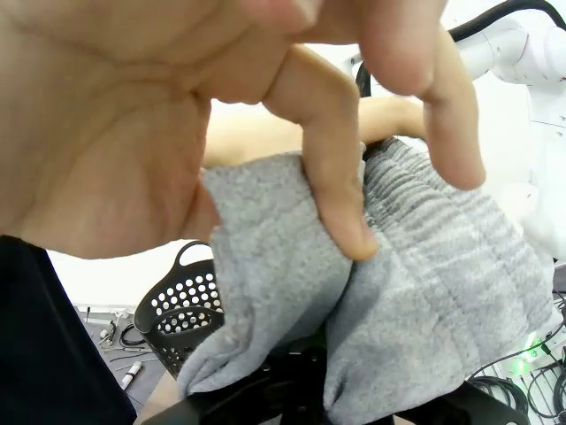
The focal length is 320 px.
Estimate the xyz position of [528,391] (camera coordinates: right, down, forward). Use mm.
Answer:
(521, 370, 457)

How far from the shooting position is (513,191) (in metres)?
0.547

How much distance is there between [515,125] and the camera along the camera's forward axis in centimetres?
142.6

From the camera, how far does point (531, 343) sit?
1.748ft

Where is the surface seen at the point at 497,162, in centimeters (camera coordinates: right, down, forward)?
(122.1, -31.0, 151.7)

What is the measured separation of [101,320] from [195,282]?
242.8cm

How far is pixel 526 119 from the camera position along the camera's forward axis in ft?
4.584

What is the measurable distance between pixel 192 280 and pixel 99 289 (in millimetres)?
717

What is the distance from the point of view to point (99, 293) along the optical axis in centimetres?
107.7

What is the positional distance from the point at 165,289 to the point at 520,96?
1937mm

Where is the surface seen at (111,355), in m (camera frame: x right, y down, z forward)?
(-1.275, 1.033, 2.005)

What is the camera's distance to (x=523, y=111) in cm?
138.7

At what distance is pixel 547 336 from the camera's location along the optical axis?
1.724 feet

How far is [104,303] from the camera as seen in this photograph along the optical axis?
101.4 centimetres

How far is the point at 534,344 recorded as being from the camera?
530mm

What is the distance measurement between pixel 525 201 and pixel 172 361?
70.5 centimetres
